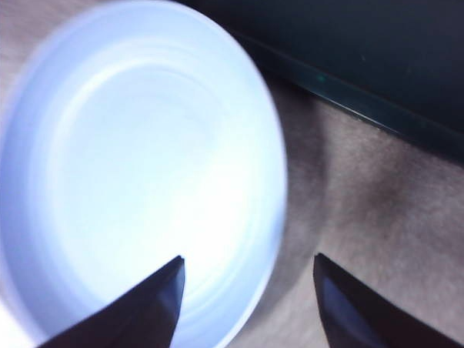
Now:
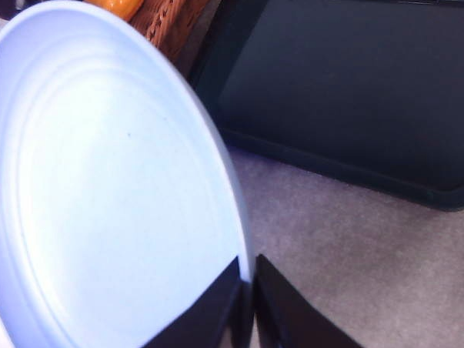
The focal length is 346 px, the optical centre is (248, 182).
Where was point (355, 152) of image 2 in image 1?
[449, 97]
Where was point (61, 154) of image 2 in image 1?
out of view
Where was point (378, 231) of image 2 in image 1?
[462, 245]
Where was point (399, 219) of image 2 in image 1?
out of view
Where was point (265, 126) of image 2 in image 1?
[289, 27]
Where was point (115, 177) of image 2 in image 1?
out of view
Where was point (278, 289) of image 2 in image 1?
on the gripper
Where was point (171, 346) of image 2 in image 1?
on the gripper
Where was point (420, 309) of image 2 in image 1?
out of view
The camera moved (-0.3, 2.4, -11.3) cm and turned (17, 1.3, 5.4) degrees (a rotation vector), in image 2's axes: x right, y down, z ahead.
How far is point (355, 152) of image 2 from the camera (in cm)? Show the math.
In image 1: (449, 97)
Lens distortion: small
With the camera's turn undone = (449, 97) rotated by (-17, -1.3, -5.4) degrees = (428, 184)
Parallax in x = 428 - 355 = 73 px
Pixels from centre = 428 - 248 = 180 px
Depth = (focal length * move right - pixels from centre * move ahead) / parallax = (346 * (-0.3) - 180 * (-11.3)) / 73 = (-103.8 - (-2034)) / 73 = 1930.2 / 73 = 26.4 cm
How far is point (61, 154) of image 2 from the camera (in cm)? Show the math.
In image 1: out of view, so can't triangulate
Depth by eye ~ 18.0 cm
